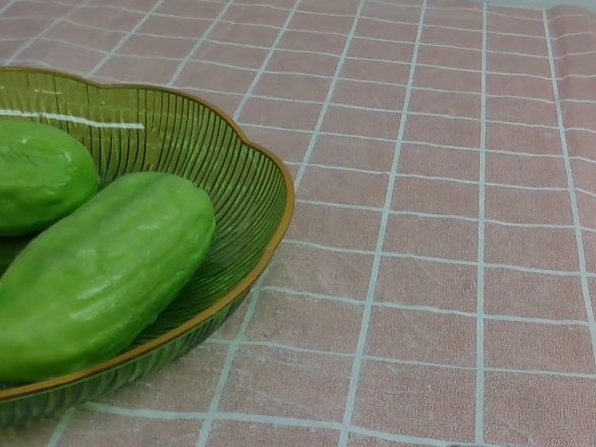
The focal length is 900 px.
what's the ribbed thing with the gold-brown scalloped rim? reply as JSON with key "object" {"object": "bowl"}
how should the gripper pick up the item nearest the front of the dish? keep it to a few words Grip gently across its narrow middle.
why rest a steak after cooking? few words So it keeps its juices.
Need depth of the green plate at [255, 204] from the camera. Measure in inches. 15.8in
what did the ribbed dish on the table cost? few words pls Can't tell from a photo.
